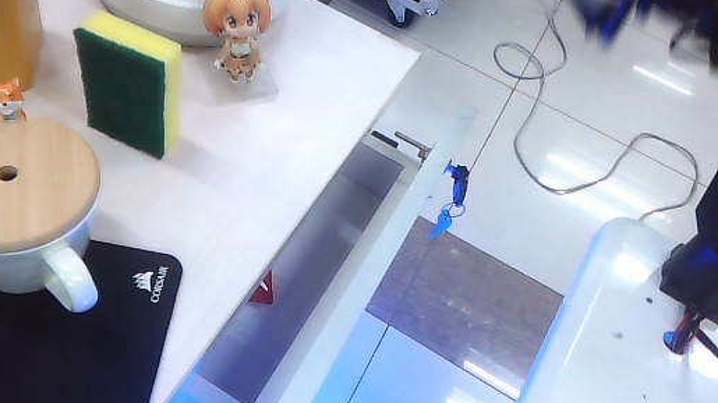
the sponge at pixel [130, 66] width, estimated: 0.078 m
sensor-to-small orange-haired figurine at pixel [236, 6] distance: 0.517 m
